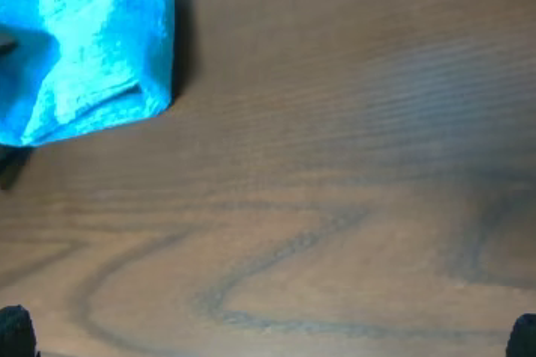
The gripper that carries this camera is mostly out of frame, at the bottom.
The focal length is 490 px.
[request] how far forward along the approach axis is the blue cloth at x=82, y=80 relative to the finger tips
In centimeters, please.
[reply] 25
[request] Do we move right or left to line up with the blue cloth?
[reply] left
